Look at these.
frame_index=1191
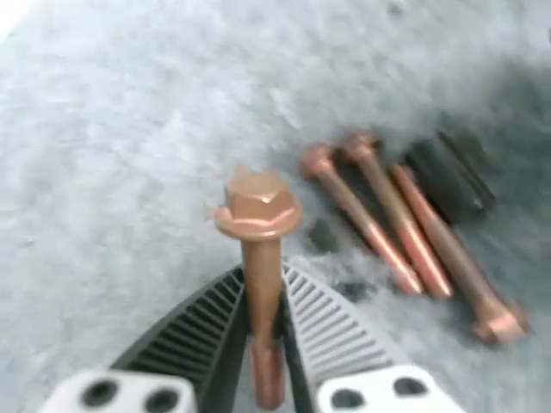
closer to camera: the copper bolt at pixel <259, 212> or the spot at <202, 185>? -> Pretty sure it's the copper bolt at pixel <259, 212>.
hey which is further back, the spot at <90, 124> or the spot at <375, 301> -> The farther one is the spot at <90, 124>.
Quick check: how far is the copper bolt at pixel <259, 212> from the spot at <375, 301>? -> Looks like 8.0 centimeters.
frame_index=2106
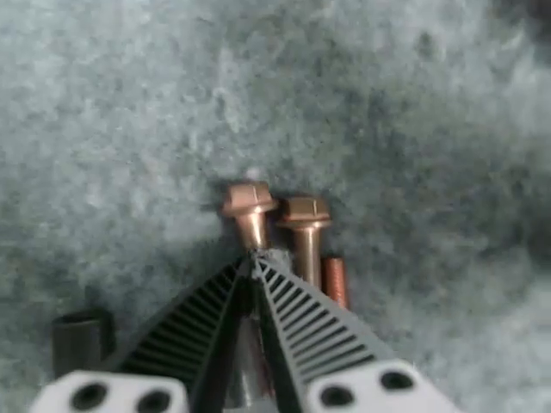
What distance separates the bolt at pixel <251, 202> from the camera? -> 11.9 centimeters, roughly.
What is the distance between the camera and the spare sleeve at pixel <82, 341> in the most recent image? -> I'd say 11.7 centimeters.
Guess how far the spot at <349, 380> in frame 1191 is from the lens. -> Approximately 7.4 centimeters.
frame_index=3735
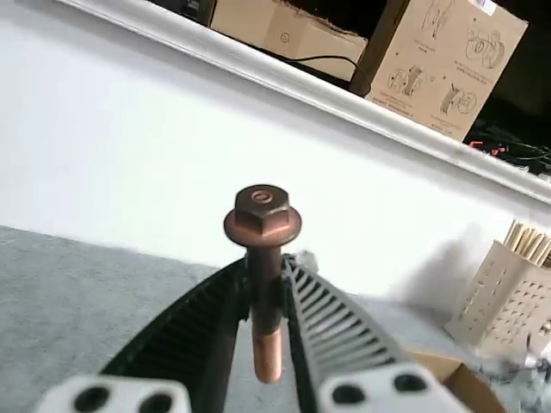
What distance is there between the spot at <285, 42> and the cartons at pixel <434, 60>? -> Around 17.7 centimeters.
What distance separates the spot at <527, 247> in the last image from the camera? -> 56.5 centimeters from the camera.
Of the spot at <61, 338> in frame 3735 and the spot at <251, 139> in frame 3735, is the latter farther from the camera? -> yep
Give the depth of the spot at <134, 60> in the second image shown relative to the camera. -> Estimated at 13.2 centimeters.
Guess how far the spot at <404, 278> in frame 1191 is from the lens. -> 14.6 centimeters.
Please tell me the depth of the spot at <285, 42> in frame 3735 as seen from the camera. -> The depth is 47.0 centimeters.
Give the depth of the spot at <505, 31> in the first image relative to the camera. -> Roughly 15.9 centimeters.
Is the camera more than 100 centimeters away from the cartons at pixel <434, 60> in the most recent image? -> nope
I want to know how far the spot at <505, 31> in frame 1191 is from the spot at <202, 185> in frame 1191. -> About 15.2 centimeters.
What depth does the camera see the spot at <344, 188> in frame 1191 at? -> Maybe 16.2 centimeters.
